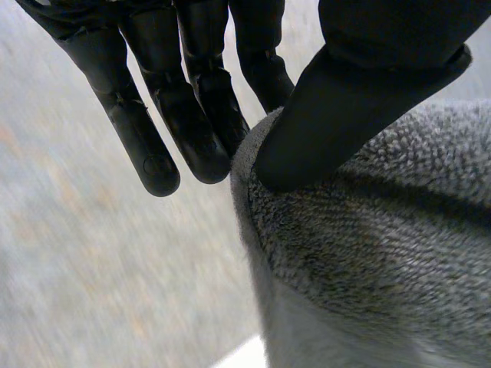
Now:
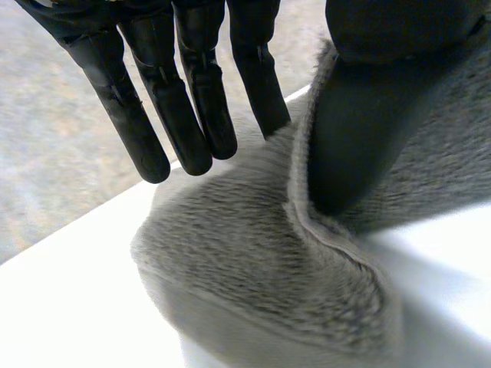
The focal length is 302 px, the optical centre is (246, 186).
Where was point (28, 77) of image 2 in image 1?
[119, 289]
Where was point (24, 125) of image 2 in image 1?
[110, 331]
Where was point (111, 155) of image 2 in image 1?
[178, 351]
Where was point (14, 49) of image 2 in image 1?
[111, 269]
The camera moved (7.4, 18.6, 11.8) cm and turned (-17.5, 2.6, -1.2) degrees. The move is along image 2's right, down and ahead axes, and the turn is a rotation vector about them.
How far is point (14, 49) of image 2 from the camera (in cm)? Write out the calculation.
In image 1: (111, 269)
Lens distortion: small
With the camera's turn undone = (111, 269) rotated by (17.5, -2.6, 1.2) degrees = (98, 173)
Shift in y = 173 - 49 = 124 px
Pixels from centre = 173 - 186 = -13 px
Depth = (focal length * move down - pixels from centre * move ahead) / shift = (302 * 18.6 - (-13) * 11.8) / 124 = (5617.2 - (-153.4)) / 124 = 5770.6 / 124 = 46.5 cm
